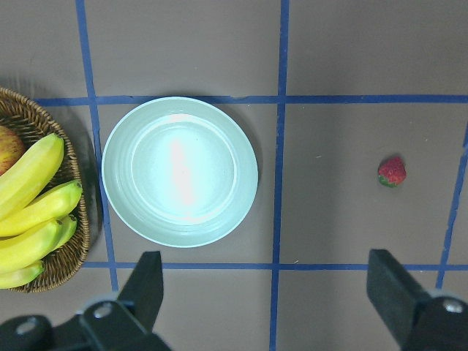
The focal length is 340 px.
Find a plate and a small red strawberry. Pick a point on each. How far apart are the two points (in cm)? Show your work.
Plate: pixel (180, 172), depth: about 44.7 cm
Small red strawberry: pixel (392, 173), depth: about 42.1 cm
Offset across the image: about 26.5 cm
Depth offset = 44.7 - 42.1 = 2.6 cm
Distance = sqrt(offset across the image^2 + depth offset^2) = sqrt(26.5^2 + 2.6^2) = 26.6 cm
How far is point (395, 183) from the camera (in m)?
0.424
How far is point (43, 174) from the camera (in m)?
0.389
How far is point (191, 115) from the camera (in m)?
0.420
